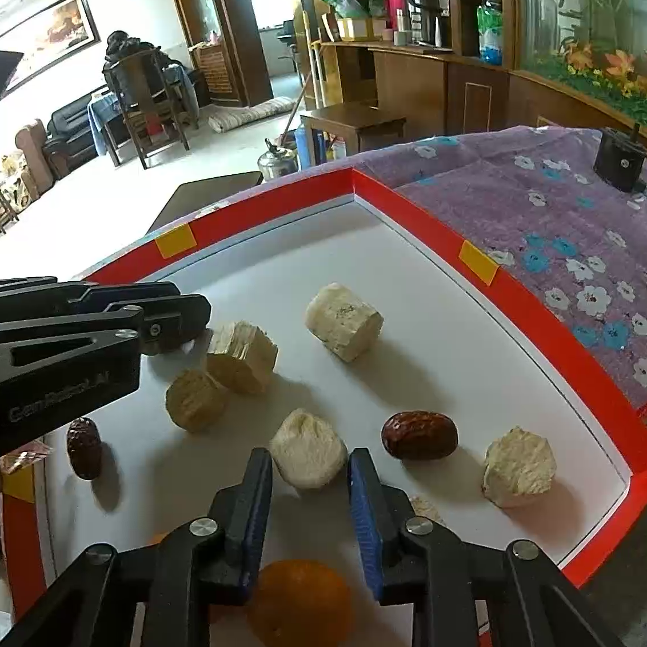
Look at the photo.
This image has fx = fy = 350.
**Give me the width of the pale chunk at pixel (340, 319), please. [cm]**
Just about 3.1 centimeters.

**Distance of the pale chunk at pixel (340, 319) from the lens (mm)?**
Around 139 millimeters.

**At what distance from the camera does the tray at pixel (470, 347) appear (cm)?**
I'd estimate 15.3 centimeters.

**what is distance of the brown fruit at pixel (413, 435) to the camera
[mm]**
Roughly 117 millimeters from the viewpoint.

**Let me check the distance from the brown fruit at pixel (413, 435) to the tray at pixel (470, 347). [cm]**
I'd say 6.3 centimeters.

